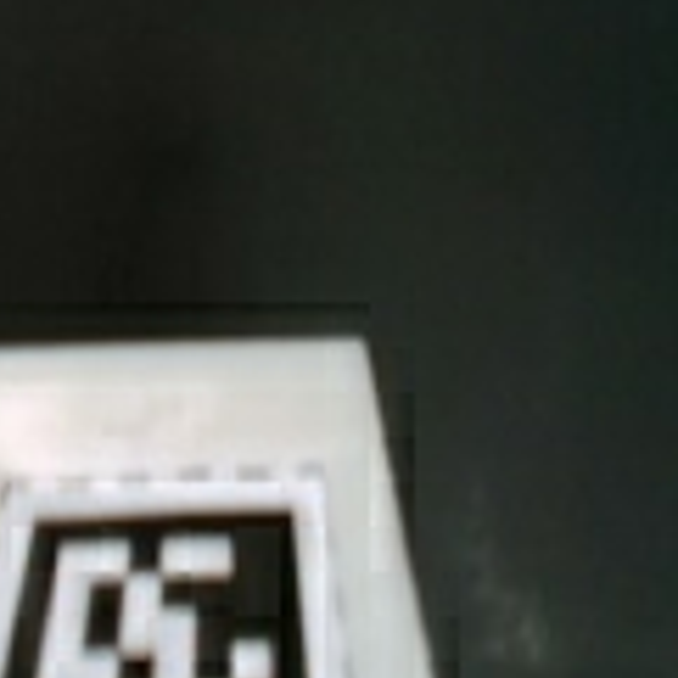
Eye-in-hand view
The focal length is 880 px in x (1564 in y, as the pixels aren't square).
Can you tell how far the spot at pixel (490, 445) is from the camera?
about 144 mm
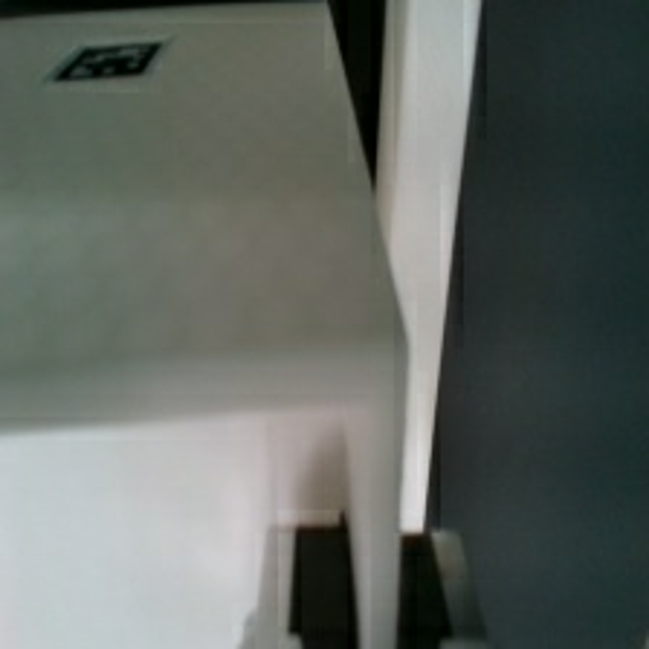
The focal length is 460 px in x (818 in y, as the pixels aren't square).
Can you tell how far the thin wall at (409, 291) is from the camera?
about 151 mm
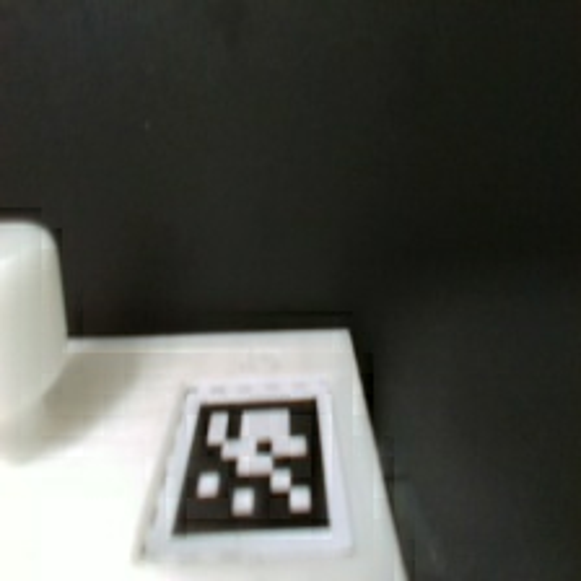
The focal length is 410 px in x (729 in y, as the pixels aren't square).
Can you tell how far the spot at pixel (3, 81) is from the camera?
about 115 mm
